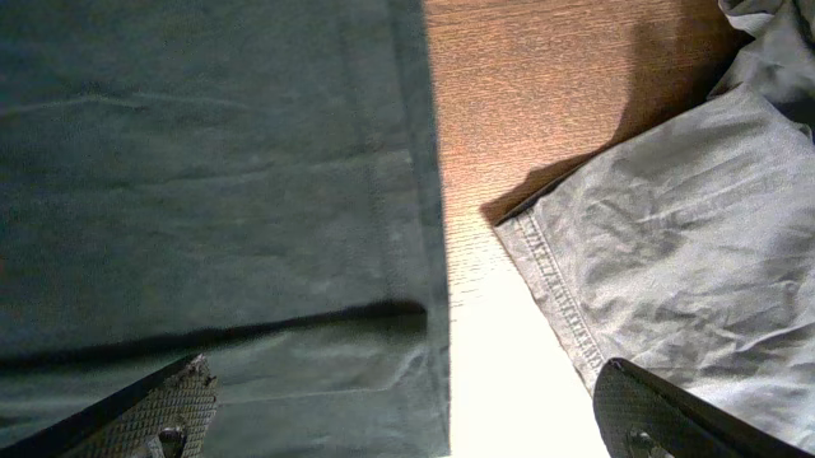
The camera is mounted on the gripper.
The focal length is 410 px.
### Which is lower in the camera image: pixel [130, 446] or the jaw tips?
pixel [130, 446]

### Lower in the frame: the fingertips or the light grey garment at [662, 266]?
the fingertips

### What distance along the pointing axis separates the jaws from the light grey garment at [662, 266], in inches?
5.3 in

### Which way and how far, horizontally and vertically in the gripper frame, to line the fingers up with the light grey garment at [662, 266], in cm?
right 14.8 cm and down 4.7 cm

